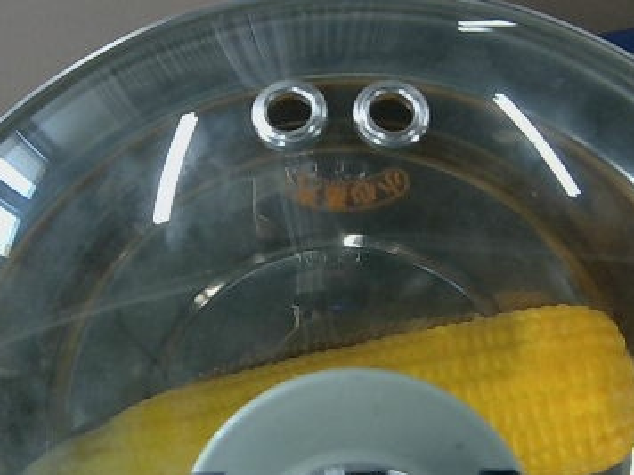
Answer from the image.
lens-to-surface at (73, 84) distance (cm) ... 19
the surface at (95, 344) camera depth (cm) ... 24
nearer item, the surface at (349, 440) vs the surface at (565, 338) ... surface at (349, 440)
line length the surface at (396, 173) to the surface at (73, 84) (cm) ... 10
